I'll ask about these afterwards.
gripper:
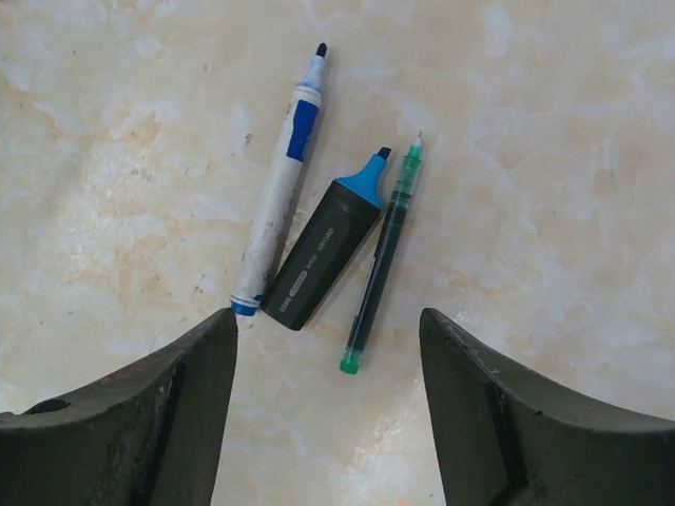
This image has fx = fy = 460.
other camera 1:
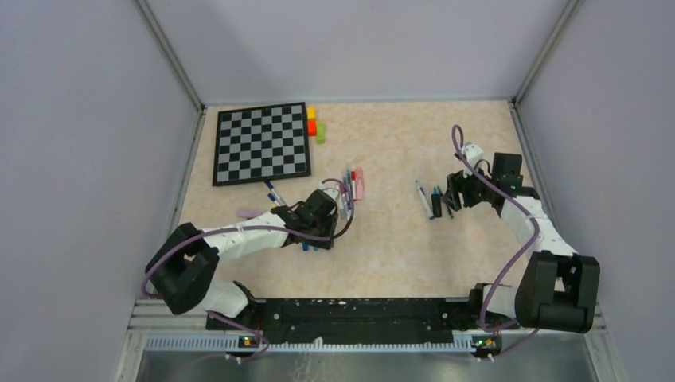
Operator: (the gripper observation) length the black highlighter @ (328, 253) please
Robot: 3.8 inches
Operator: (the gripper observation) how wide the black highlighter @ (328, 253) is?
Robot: 1.1 inches
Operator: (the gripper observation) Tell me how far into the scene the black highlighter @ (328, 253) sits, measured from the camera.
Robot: 8.6 inches
